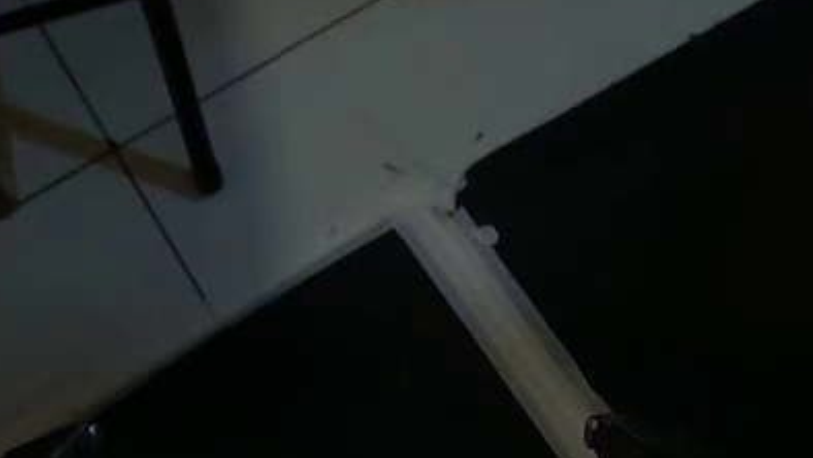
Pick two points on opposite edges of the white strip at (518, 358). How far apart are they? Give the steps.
Real size ≈ 5.8 cm
Endpoints: (499, 372), (553, 334)
Size in the image = √((553 - 499)² + (372 - 334)²) = 66 px
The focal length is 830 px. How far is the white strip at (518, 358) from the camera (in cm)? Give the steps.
Depth = focal length × real size / size in the image = 830 × 5.8 / 66 = 72.9 cm
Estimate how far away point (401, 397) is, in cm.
71.8
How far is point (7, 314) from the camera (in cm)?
73.9
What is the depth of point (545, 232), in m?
0.739
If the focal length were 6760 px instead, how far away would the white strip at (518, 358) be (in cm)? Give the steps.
Depth = focal length × real size / size in the image = 6760 × 5.8 / 66 = 594.1 cm
